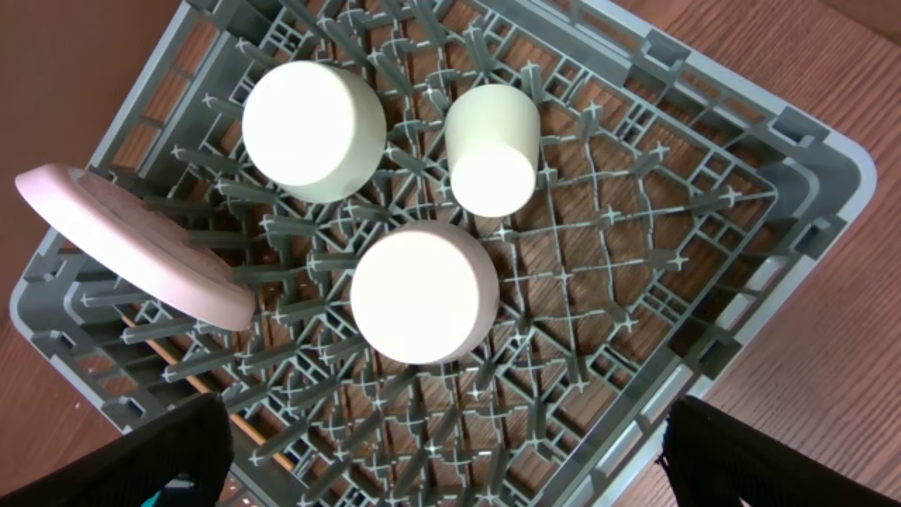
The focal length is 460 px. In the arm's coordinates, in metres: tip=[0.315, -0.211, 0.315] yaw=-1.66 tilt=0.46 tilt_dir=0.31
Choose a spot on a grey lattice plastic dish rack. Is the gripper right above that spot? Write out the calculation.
Grey lattice plastic dish rack: pixel (593, 366)
Where the gripper would land: (516, 291)
Gap right in the picture ≈ 0.065 m
Gap up in the picture ≈ -0.063 m
Picture right, in the arm's axes = (cos(yaw), sin(yaw)) = (cos(-1.66), sin(-1.66)) = (-0.089, -0.996)
Picture up, in the arm's axes = (-sin(yaw), cos(yaw)) = (0.996, -0.089)
Move = gap right · picture right + gap up · picture up = 0.065 · (-0.089, -0.996) + (-0.063) · (0.996, -0.089) = (-0.069, -0.059) m
New position = tip + move = (0.315, -0.211) + (-0.069, -0.059) = (0.246, -0.270) m
Length of the move = √((-0.069)² + (-0.059)²) = 0.091 m
Lined up (within 0.02 m)? 0.091 ≥ 0.02, so no
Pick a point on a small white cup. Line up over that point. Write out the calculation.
Small white cup: pixel (314, 131)
Where the gripper would land: (516, 291)
Gap right in the picture ≈ -0.152 m
Gap up in the picture ≈ 0.128 m
Picture right, in the arm's axes = (cos(yaw), sin(yaw)) = (cos(-1.66), sin(-1.66)) = (-0.089, -0.996)
Picture up, in the arm's axes = (-sin(yaw), cos(yaw)) = (0.996, -0.089)
Move = gap right · picture right + gap up · picture up = -0.152 · (-0.089, -0.996) + 0.128 · (0.996, -0.089) = (0.141, 0.140) m
New position = tip + move = (0.315, -0.211) + (0.141, 0.140) = (0.456, -0.071) m
Length of the move = √(0.141² + 0.140²) = 0.199 m
Lined up already (within 0.02 m)? 0.199 ≥ 0.02, so no
